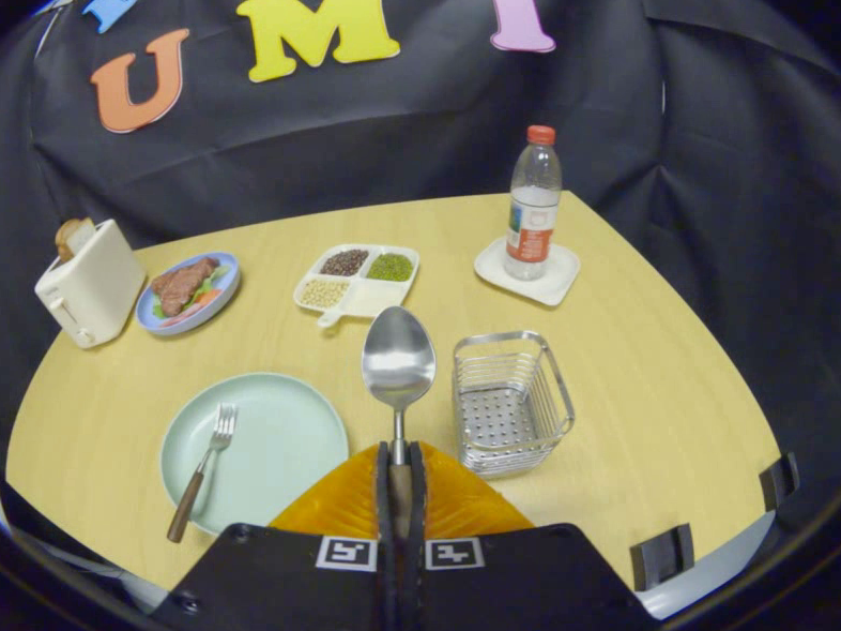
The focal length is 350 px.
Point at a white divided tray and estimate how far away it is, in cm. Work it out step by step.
Position in the image: (357, 279)
Edge pixels: (294, 294), (417, 269)
Apparent span = √((417 − 294)² + (294 − 269)²) = 126 px
Actual span ≈ 17.9 cm
Distance = focal length × actual span / apparent span = 350 × 17.9 / 126 = 49.7 cm
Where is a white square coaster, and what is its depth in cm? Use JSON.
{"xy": [552, 281], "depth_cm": 44.7}
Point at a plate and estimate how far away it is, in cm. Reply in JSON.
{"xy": [286, 429], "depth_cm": 29.8}
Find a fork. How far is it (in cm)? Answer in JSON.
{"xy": [202, 472], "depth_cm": 23.5}
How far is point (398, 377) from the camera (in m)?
0.165
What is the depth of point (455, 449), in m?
0.278
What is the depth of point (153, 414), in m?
0.310
